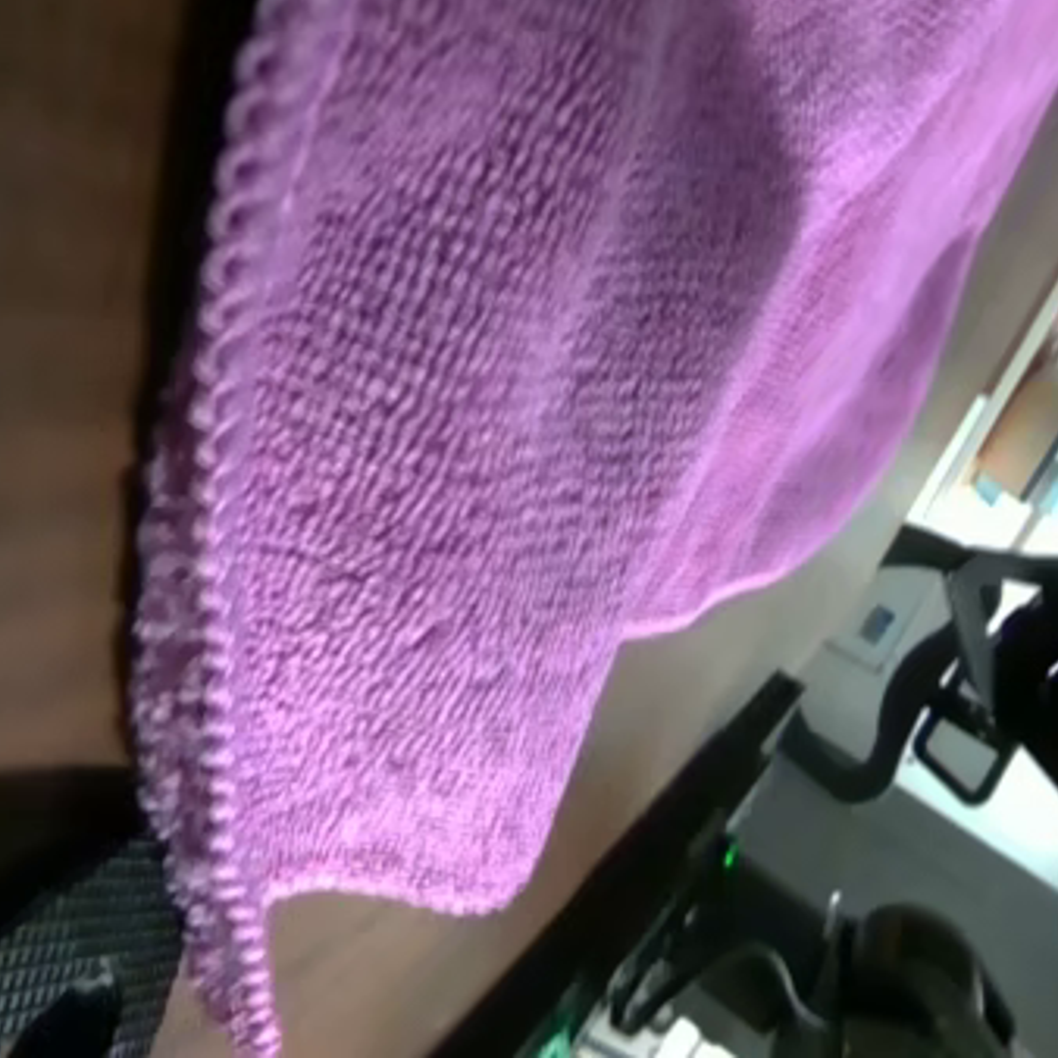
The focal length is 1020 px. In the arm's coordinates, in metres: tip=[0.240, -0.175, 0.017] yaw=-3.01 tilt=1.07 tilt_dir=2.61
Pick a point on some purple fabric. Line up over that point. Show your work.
Purple fabric: pixel (618, 167)
Where the gripper would land: (401, 711)
Error right in the image ≈ 0.043 m
Error up in the image ≈ 0.037 m
Image right, in the arm's axes = (cos(yaw), sin(yaw)) = (cos(-3.01), sin(-3.01)) = (-0.991, -0.131)
Image up, in the arm's axes = (-sin(yaw), cos(yaw)) = (0.131, -0.991)
Move = error right × image right + error up × image up = 0.043 × (-0.991, -0.131) + 0.037 × (0.131, -0.991) = (-0.038, -0.042) m
Goal = tip + move = (0.240, -0.175) + (-0.038, -0.042) = (0.202, -0.217) m
Length of the move = √((-0.038)² + (-0.042)²) = 0.057 m
Lined up before the move (within 0.02 m)? 0.057 ≥ 0.02, so no
